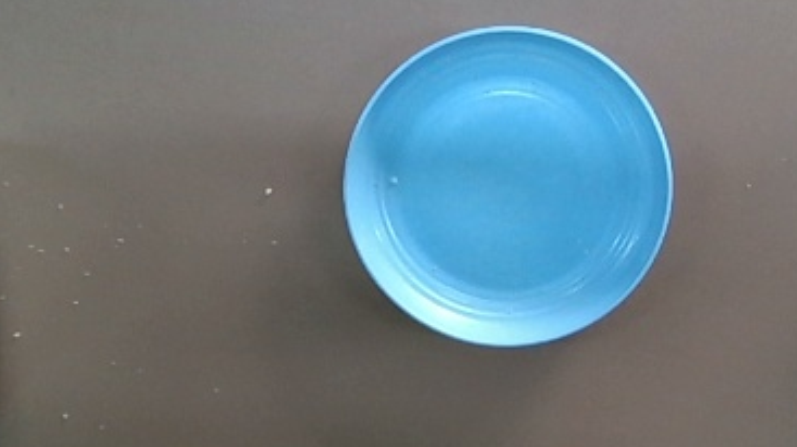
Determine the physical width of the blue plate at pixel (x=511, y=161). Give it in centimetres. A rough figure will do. 20 centimetres
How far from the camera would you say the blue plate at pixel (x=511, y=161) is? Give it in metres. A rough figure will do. 0.53 metres
